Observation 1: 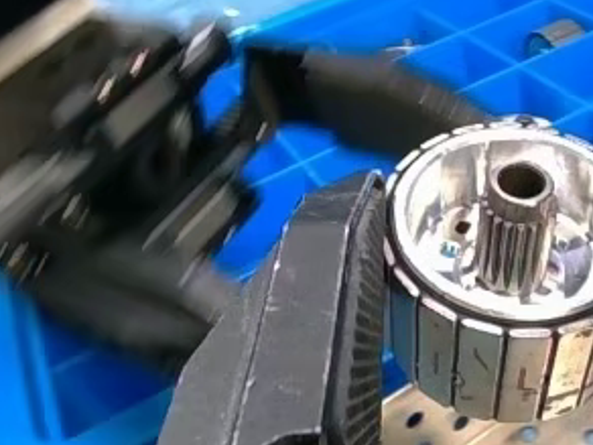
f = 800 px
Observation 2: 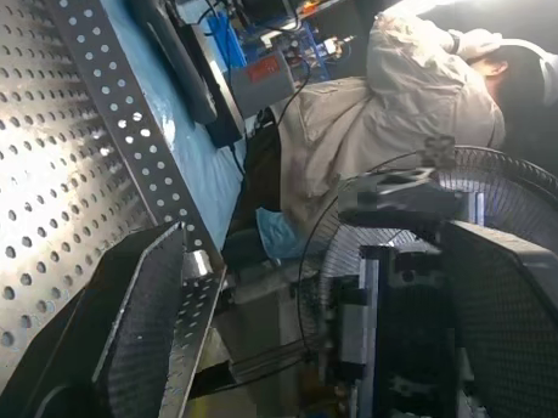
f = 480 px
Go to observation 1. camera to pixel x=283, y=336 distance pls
2.7 inches.
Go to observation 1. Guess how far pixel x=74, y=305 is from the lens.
6.6 inches.
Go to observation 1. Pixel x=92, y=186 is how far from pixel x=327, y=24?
11.0 inches.
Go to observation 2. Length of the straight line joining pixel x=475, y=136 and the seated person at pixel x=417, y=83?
7.0 inches.
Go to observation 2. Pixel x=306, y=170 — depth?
40.4 inches.
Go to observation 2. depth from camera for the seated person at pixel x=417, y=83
41.7 inches.
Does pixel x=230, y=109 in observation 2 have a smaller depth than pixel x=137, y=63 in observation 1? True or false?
False.
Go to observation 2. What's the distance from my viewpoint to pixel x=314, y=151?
41.1 inches.
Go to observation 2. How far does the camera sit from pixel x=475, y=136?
42.5 inches.
